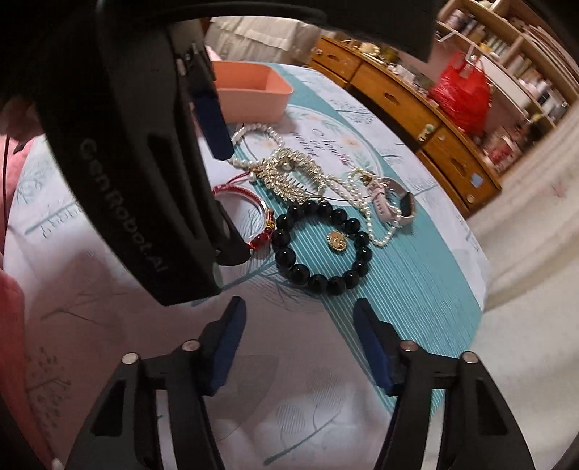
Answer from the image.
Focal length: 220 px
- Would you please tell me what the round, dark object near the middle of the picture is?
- It is a bracelet of shiny black beads.
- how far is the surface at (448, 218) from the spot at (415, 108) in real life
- 75.8 centimeters
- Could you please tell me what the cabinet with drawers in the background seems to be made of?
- Wood
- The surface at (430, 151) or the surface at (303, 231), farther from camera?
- the surface at (430, 151)
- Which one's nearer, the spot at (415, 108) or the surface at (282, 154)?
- the surface at (282, 154)
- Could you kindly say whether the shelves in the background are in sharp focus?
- No, they're somewhat blurry.
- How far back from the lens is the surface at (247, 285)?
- 16.2 centimeters
